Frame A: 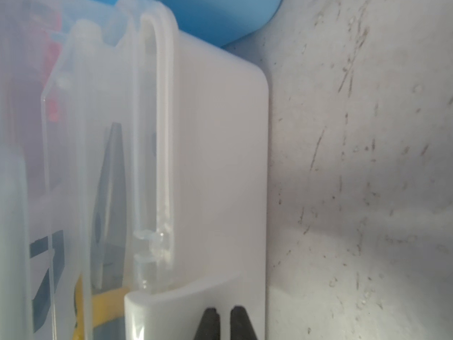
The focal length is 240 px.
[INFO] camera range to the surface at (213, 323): 8.2 cm
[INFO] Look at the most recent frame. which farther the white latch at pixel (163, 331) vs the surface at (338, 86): the surface at (338, 86)
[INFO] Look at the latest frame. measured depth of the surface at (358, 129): 11.2 cm
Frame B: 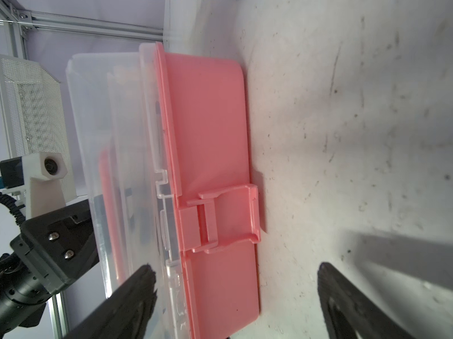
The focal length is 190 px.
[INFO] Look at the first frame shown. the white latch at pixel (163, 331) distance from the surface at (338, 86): 12.1 cm
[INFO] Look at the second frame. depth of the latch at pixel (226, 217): 15.7 cm
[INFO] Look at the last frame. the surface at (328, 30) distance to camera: 8.8 cm
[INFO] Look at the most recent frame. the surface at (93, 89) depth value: 12.2 cm
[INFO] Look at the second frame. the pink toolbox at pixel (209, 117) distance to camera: 15.1 cm
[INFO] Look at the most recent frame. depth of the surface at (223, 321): 17.2 cm
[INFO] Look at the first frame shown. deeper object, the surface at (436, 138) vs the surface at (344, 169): the surface at (344, 169)
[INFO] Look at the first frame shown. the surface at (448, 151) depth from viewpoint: 9.0 cm
